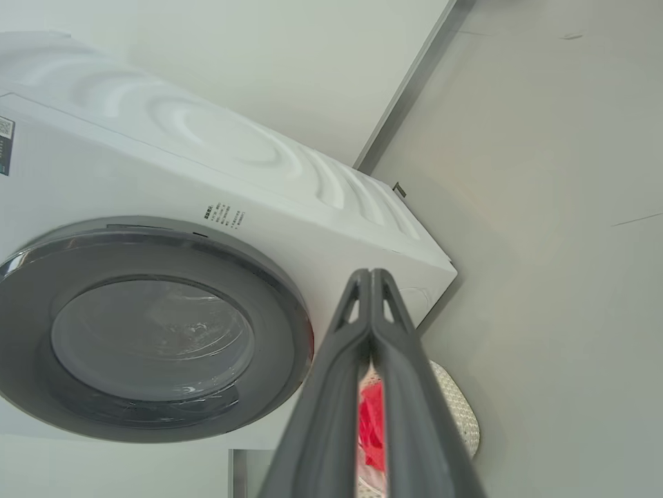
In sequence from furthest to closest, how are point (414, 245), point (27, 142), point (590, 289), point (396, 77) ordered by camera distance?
1. point (396, 77)
2. point (414, 245)
3. point (590, 289)
4. point (27, 142)

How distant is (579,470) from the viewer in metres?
0.360

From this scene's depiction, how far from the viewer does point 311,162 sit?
2.481ft

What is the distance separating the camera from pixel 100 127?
424 mm

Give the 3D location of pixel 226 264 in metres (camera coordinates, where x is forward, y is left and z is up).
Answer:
(0.458, 0.136, -0.019)

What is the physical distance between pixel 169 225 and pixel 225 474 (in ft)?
3.869

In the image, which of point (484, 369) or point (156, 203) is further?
point (484, 369)

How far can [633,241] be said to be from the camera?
0.416 metres

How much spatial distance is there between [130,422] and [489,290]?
2.279 feet

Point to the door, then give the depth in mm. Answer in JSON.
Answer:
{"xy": [7, 332], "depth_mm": 455}

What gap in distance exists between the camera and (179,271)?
47.3cm

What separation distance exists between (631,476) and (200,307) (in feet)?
2.006

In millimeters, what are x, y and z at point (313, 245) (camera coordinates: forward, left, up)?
(507, 26, 7)

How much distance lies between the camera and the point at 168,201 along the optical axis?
1.502ft

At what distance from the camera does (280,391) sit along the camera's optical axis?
1.973ft

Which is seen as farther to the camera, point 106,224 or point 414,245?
point 414,245

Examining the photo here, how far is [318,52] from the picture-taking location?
35.04 inches

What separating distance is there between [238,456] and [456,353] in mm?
1146
